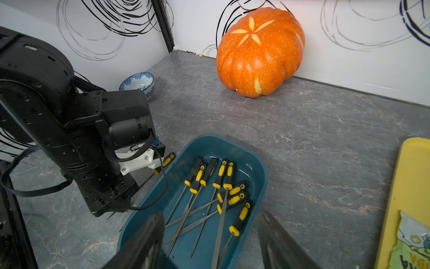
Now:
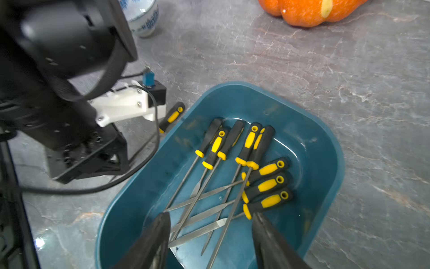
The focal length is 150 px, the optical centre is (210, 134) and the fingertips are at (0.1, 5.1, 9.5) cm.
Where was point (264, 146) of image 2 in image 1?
[231, 174]
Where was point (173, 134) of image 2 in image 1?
[168, 171]
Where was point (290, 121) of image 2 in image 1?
[245, 157]
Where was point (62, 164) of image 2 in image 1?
[98, 202]
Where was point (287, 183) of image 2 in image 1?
[247, 197]
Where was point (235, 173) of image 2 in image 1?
[213, 194]
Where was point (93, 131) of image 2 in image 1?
[118, 178]
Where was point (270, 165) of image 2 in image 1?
[236, 188]
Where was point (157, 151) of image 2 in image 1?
[156, 185]
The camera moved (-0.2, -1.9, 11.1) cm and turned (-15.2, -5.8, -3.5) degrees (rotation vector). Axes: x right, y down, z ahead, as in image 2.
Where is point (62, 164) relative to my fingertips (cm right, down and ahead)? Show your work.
In image 1: (98, 202)
Lens distortion: small
Corrected for the turn = (98, 202) rotated by (15.2, 5.8, 3.5) degrees = (124, 150)
Disparity in x = 124 − 62 = 62 px
Pixels from centre = 124 − 210 = -86 px
Depth = (focal length × move right − pixels from centre × move ahead) / disparity = (150 × (-0.2) − (-86) × 11.1) / 62 = (-30 − (-954.6)) / 62 = 924.6 / 62 = 14.9 cm
Right of the camera ≈ -14.8 cm
Down from the camera ≈ 2.8 cm
Offset = (right, down, depth) − fingertips = (-14.8, 2.8, 14.9) − (0.1, 5.1, 9.5) = (-14.9, -2.3, 5.4) cm
Is that point where the fingertips would close? no
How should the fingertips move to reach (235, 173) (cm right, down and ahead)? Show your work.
In image 1: (213, 194)
Lens distortion: small, but non-square pixels can throw off triangulation
Estimated depth ≈ 20.8 cm
Right of the camera ≈ 3.4 cm
Down from the camera ≈ 5.1 cm
Offset = (right, down, depth) − fingertips = (3.4, 5.1, 20.8) − (0.1, 5.1, 9.5) = (3.3, 0.0, 11.3) cm
Is that point where the fingertips would close? no
